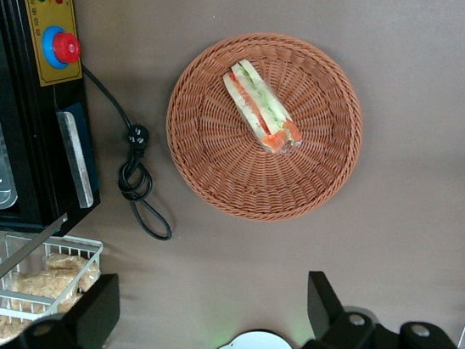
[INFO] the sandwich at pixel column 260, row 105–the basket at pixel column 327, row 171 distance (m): 0.167
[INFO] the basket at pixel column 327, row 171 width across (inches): 11.6
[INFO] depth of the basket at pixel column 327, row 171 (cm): 53.0
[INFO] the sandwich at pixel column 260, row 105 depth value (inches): 17.4
